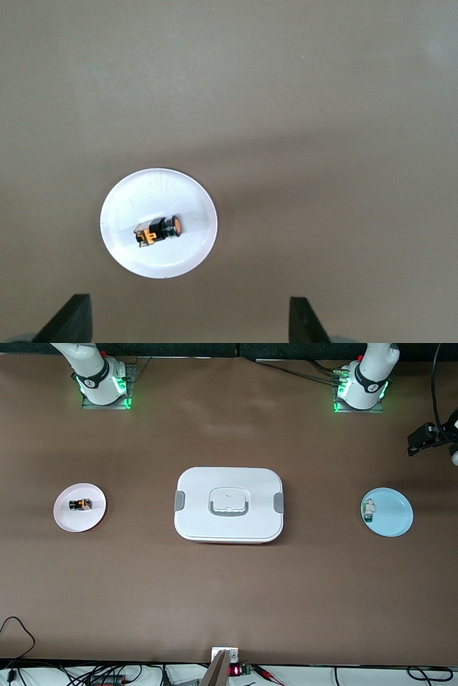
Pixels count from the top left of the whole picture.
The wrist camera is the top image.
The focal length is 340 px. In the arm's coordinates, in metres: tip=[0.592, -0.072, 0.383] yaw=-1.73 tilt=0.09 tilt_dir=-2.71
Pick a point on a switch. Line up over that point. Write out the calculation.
Switch: pixel (159, 230)
Going straight down, the gripper lands at: (194, 173)
Offset right in the picture ≈ -0.056 m
Offset up in the picture ≈ -0.079 m
Picture right, in the arm's axes = (cos(yaw), sin(yaw)) = (cos(-1.73), sin(-1.73)) = (-0.159, -0.987)
Picture up, in the arm's axes = (-sin(yaw), cos(yaw)) = (0.987, -0.159)
Move = offset right × picture right + offset up × picture up = -0.056 × (-0.159, -0.987) + (-0.079) × (0.987, -0.159) = (-0.069, 0.068) m
New position = tip + move = (0.592, -0.072) + (-0.069, 0.068) = (0.523, -0.004) m
Length of the move = √((-0.069)² + 0.068²) = 0.097 m
Lined up before the move (within 0.02 m)? 0.097 ≥ 0.02, so no
